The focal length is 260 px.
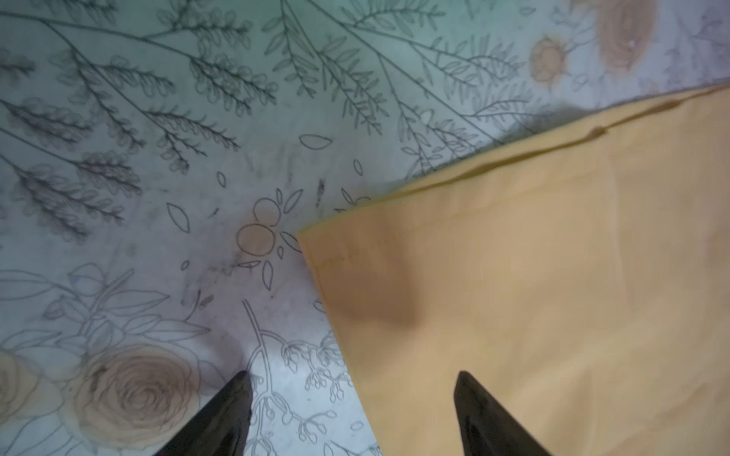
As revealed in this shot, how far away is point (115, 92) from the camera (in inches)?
2.84

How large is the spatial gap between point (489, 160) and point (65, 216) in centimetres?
15.2

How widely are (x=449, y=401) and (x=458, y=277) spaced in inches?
2.51

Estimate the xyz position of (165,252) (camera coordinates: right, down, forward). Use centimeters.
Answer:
(-6.2, 0.4, 8.3)

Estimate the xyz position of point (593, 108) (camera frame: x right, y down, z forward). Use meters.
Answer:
(0.121, -0.062, 0.129)

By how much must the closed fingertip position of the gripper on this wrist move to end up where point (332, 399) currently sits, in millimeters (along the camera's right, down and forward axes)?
(-9, 16, 20)

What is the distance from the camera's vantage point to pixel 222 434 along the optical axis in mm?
71

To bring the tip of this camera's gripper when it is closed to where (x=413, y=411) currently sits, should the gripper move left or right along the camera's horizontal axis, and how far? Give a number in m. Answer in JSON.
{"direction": "right", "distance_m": 0.031}

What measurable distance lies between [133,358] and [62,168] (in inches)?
2.31

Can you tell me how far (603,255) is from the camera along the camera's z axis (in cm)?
14.0

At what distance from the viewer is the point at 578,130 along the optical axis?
0.13 metres

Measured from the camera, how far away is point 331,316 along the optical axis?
0.348ft

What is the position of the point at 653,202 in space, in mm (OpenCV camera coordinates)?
(175, -21, 150)

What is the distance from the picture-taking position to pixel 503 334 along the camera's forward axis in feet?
0.42

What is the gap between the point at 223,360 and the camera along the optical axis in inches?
3.77

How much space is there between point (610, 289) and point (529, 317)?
61 millimetres

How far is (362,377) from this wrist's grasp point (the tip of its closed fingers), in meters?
0.02

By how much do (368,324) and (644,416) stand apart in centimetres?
23.4

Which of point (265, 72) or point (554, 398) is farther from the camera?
point (554, 398)

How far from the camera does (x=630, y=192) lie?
0.14m

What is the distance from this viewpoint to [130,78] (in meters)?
0.07

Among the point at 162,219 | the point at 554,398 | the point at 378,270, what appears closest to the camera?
the point at 162,219

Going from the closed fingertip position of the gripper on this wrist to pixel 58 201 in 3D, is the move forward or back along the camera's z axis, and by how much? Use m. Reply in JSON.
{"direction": "back", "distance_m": 0.021}

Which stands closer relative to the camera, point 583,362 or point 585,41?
point 585,41

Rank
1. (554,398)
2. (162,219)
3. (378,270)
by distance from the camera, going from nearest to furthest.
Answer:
(162,219), (378,270), (554,398)

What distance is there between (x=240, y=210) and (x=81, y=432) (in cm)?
8.7

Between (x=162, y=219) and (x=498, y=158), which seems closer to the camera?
(x=162, y=219)
